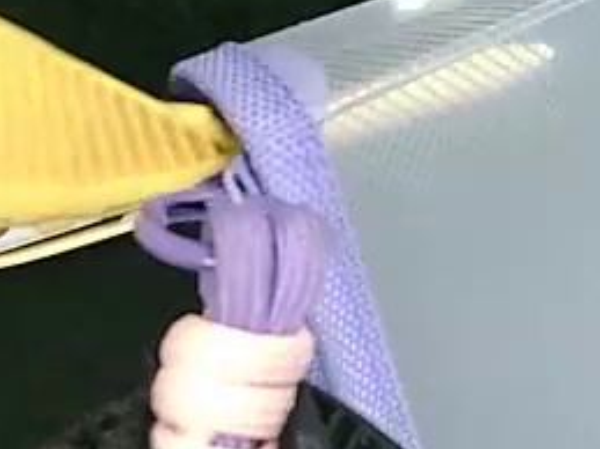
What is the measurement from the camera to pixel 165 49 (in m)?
0.212

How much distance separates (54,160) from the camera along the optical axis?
0.360ft

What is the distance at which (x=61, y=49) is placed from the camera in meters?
0.209

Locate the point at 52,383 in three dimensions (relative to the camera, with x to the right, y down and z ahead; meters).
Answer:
(-0.052, 0.033, 0.216)

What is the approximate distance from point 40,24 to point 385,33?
6.9 cm

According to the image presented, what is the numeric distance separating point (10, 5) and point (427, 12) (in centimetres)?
8.4

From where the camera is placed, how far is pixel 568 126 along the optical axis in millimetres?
231

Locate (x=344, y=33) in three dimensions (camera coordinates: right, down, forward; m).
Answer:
(0.009, -0.039, 0.218)

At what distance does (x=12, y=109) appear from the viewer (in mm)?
105

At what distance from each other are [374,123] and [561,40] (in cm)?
4.5

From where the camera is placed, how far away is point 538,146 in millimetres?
230

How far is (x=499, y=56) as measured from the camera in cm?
22.6

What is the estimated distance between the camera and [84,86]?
0.115 m

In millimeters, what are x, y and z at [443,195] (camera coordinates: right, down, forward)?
(31, -6, 227)

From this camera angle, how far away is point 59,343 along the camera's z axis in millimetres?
216
